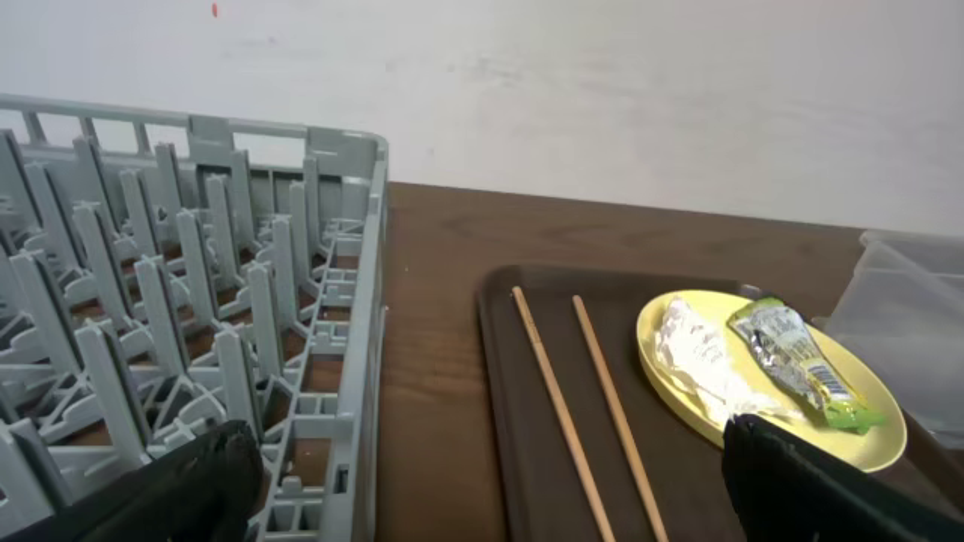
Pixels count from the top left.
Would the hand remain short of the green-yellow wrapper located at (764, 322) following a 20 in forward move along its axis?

No.

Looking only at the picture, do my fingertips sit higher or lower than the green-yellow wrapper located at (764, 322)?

Lower.

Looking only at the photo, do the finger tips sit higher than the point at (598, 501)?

Yes.

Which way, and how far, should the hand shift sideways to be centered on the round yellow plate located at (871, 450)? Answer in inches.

right 10.0

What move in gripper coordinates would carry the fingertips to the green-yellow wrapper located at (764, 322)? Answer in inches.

right 9.0, down 5.5, forward 10.5

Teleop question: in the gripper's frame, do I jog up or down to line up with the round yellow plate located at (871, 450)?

down

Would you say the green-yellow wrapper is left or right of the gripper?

right

